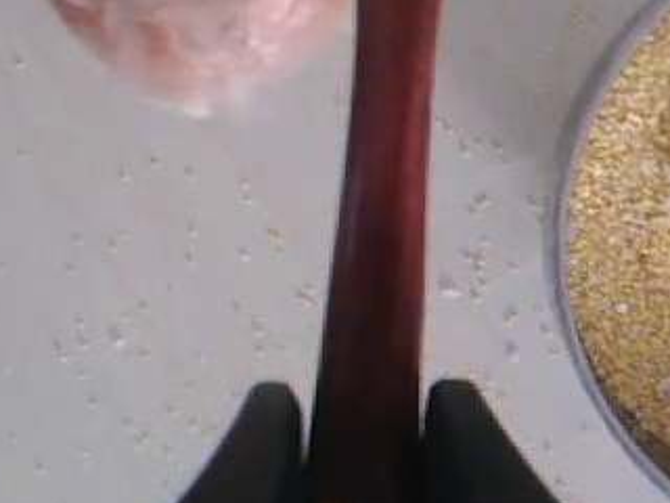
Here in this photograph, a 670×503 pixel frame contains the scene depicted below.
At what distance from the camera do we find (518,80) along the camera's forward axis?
26.7cm

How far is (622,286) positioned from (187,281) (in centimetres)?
11.6

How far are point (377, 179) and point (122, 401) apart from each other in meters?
0.20

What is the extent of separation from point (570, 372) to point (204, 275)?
10.2 centimetres

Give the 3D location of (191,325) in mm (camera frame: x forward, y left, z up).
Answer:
(283, 39, -20)

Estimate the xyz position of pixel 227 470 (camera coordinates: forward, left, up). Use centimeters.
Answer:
(9.6, 1.0, -2.0)

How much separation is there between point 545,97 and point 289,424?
7.21 inches

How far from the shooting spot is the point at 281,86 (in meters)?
0.27

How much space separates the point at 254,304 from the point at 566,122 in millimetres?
97

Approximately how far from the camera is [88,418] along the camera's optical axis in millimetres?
288

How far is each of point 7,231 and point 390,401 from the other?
198 millimetres

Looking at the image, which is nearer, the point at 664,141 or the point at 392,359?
the point at 392,359

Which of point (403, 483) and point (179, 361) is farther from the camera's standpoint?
point (179, 361)

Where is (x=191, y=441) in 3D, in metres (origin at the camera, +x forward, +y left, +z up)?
(0.288, 0.039, -0.052)

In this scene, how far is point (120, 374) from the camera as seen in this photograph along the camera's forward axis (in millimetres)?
286

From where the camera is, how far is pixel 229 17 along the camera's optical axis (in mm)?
143

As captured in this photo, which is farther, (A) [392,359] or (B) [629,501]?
(B) [629,501]

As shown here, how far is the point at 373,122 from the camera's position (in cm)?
10.5

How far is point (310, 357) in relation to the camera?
11.13 inches

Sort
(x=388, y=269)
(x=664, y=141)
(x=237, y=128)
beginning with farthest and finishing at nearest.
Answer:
(x=237, y=128) > (x=664, y=141) > (x=388, y=269)

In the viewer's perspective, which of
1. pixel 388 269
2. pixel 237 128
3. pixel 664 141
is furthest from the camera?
pixel 237 128

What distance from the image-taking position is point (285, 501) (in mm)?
93

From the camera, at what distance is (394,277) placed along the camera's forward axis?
10.7 cm
